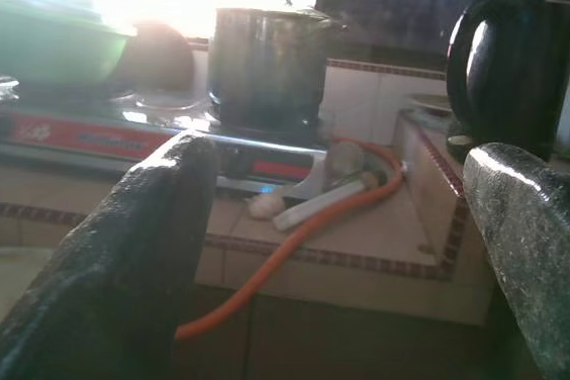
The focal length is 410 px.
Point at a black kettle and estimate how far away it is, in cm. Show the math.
Location: (513, 36)
Edge pixels: (448, 65), (565, 84)
Apparent size = √((565 − 448)² + (84 − 65)²) = 119 px
Physical size ≈ 16.8 cm
Distance = focal length × physical size / apparent size = 410 × 16.8 / 119 = 57.9 cm
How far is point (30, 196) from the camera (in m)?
0.562
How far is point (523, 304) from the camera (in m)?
0.076
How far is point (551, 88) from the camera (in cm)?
55.4
